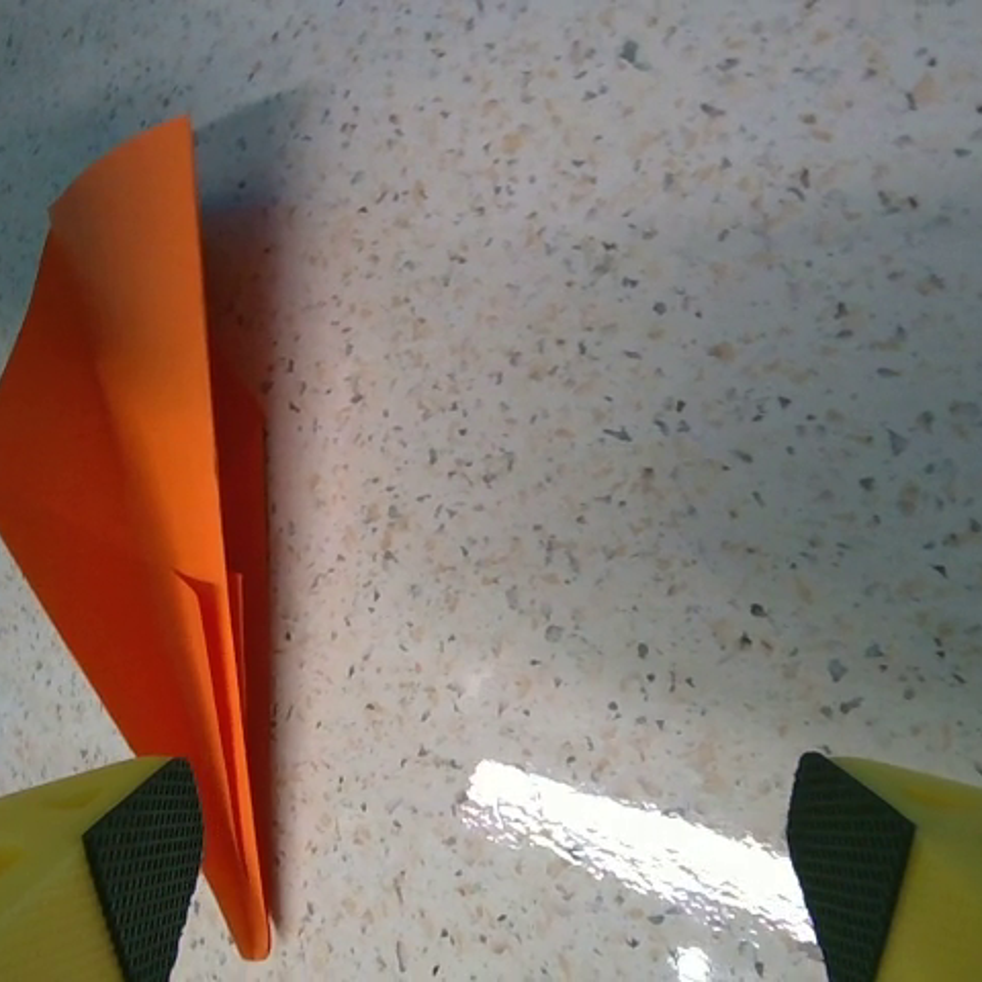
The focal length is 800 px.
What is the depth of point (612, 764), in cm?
14.1
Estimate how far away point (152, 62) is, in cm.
23.3
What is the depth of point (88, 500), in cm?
20.0
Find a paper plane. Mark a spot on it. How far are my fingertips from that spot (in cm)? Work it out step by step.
Where the fingertips would meet: pixel (495, 796), depth ≈ 9.3 cm
Paper plane: pixel (134, 532), depth ≈ 20.0 cm
Forward = object depth − fingertip depth = 20.0 − 9.3 = 10.7 cm
Right of the fingertips ≈ -8.9 cm
Down from the fingertips ≈ -2.6 cm
Total distance = √(forward² + right² + down²) = √(10.7² + (-8.9)² + (-2.6)²) = 14.2 cm
